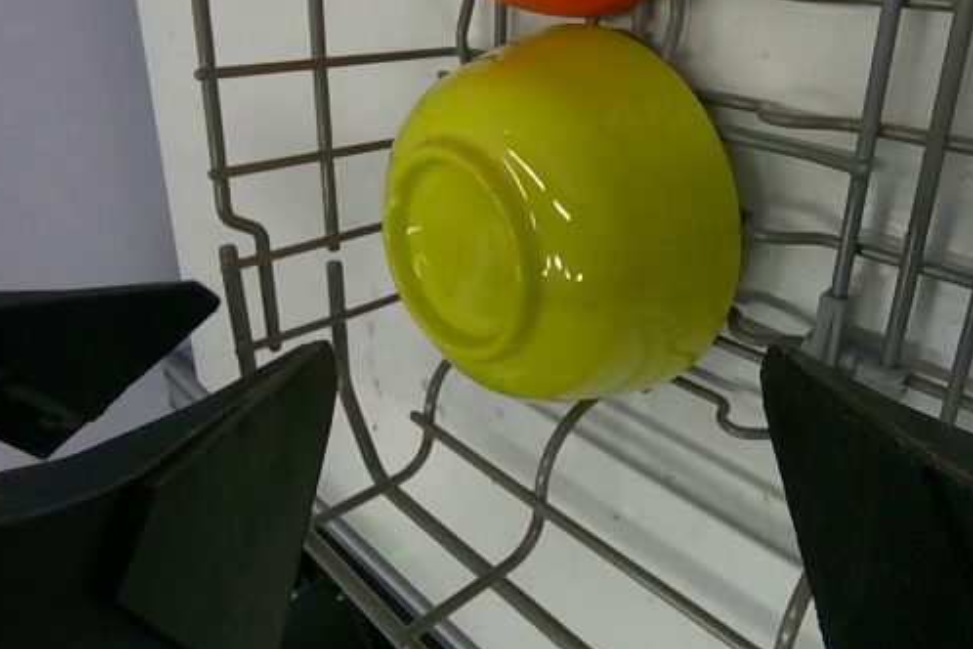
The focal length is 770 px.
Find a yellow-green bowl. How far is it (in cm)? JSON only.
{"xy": [563, 210], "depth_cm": 18.3}
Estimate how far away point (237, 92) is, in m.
0.424
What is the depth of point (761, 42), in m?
0.194
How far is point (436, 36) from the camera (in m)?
0.288
